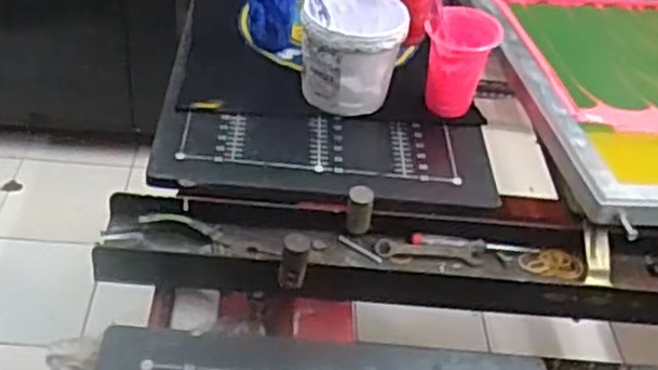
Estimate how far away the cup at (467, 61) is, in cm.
94.1
